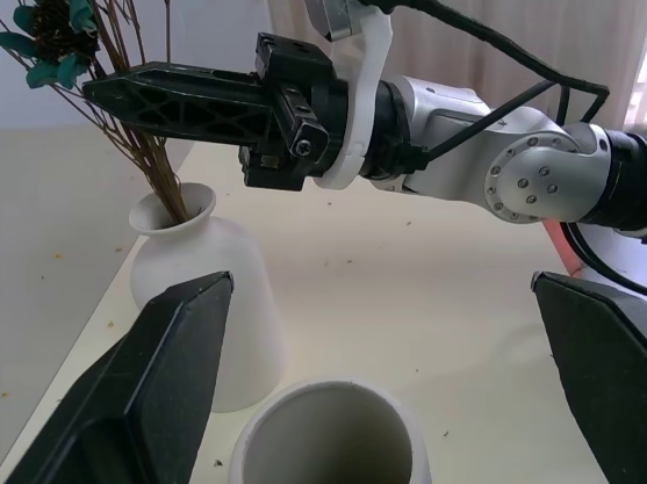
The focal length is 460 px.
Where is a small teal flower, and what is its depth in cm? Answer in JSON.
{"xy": [62, 45], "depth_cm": 17.5}
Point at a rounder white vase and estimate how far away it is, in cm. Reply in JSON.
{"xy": [209, 244], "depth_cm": 24.7}
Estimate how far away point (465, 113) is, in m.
0.230
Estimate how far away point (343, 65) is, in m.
0.201
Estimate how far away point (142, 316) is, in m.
0.076
